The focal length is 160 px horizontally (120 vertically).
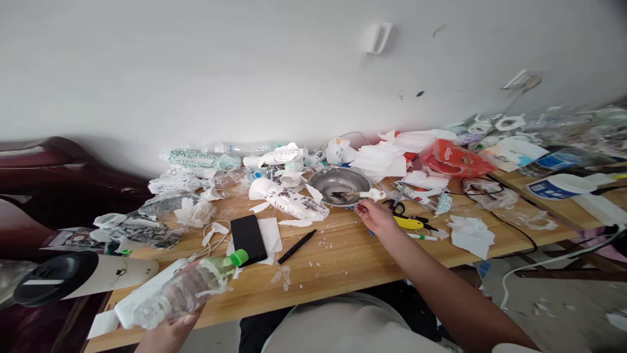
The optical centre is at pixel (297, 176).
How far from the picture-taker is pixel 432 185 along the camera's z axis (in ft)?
1.689

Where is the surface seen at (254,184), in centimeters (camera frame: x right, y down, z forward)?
(-11.6, 3.0, 42.3)

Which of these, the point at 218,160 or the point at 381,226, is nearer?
the point at 381,226

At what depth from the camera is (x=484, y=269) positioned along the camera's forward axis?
0.939 m

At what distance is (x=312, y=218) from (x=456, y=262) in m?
0.417

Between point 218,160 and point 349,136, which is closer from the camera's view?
point 218,160

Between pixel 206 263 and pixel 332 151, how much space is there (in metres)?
0.530

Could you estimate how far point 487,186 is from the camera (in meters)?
0.487

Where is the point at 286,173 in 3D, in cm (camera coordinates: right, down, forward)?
(-3.3, -1.3, 50.0)

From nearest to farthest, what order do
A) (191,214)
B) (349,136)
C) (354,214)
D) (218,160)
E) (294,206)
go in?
(294,206) < (191,214) < (354,214) < (218,160) < (349,136)

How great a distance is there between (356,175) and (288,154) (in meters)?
0.240

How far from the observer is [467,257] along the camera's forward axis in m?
0.395

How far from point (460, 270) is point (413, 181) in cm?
73.1

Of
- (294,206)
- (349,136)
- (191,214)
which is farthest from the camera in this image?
(349,136)

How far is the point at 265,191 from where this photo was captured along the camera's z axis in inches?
15.17

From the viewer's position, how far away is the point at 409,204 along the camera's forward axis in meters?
0.497

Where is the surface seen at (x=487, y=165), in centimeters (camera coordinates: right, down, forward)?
(65.3, -4.9, 53.4)

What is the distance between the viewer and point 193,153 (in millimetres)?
533

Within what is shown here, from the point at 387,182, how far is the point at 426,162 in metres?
0.147

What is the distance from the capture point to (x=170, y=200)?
0.469 m

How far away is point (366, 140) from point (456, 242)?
20.84 inches

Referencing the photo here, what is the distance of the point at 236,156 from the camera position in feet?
1.892

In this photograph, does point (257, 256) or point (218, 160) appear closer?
point (257, 256)
